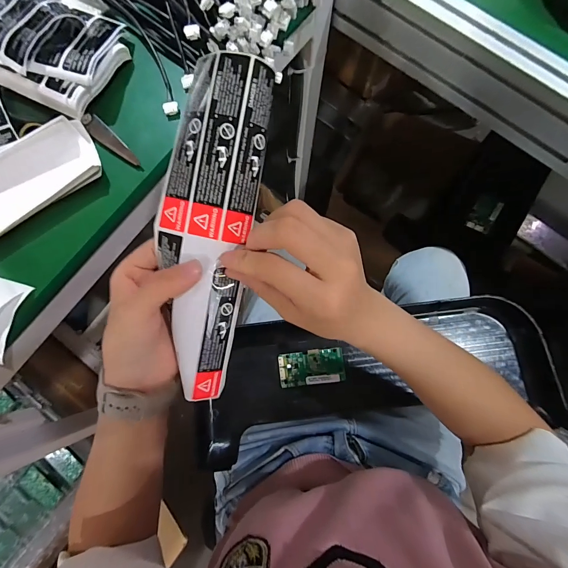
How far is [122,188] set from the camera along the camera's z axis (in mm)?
327

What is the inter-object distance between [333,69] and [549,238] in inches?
33.83

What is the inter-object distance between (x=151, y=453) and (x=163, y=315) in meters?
0.128

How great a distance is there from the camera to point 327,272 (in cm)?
20.1

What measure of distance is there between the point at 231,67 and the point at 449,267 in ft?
1.514

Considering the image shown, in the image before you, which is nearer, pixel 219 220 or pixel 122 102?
pixel 219 220

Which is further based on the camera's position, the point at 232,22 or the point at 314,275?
the point at 232,22

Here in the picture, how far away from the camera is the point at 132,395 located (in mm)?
236

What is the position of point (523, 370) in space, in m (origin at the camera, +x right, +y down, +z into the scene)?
(0.346, 0.125, 0.463)

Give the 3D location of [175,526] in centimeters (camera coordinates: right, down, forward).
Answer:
(-21.9, 48.9, 64.8)

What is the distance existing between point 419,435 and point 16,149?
0.584 m

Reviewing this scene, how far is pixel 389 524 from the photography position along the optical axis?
244 millimetres

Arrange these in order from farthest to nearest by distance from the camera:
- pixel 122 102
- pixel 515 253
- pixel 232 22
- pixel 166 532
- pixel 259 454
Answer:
pixel 515 253 → pixel 166 532 → pixel 259 454 → pixel 122 102 → pixel 232 22

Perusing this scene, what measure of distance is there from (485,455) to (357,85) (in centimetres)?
112.5

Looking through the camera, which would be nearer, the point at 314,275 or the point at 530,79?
the point at 314,275

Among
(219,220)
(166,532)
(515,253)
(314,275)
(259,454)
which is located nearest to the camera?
(314,275)

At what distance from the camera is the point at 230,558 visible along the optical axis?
24.7 cm

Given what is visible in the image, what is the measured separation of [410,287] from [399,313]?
0.272 metres

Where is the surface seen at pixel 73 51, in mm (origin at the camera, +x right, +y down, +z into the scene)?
(-208, -229, 316)

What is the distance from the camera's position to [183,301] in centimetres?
23.4

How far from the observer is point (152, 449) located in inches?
10.73

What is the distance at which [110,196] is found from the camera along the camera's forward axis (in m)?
0.327

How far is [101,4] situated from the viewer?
1.191ft
